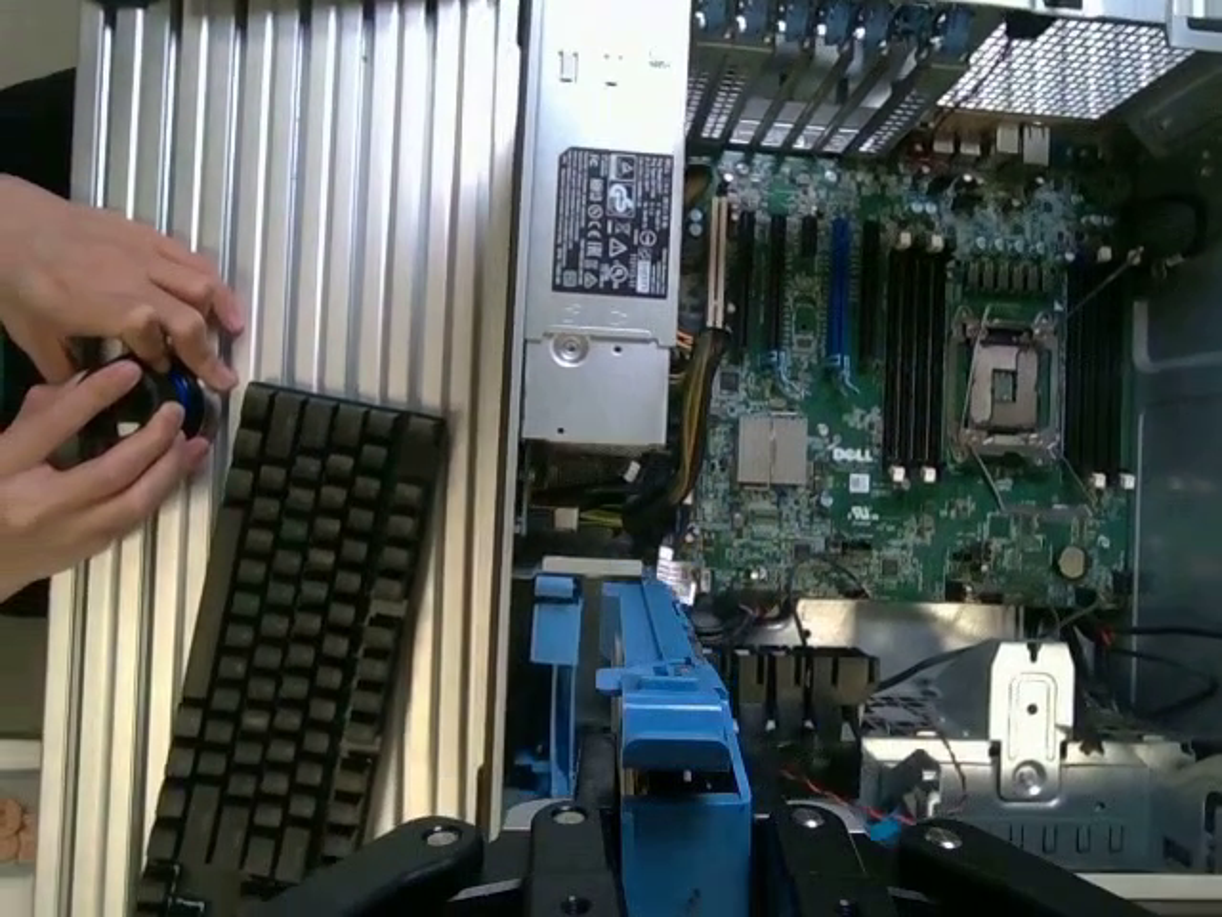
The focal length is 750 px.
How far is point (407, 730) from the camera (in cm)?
47.0
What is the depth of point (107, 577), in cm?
47.1
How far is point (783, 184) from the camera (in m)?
0.486
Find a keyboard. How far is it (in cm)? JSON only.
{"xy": [296, 640], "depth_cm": 44.4}
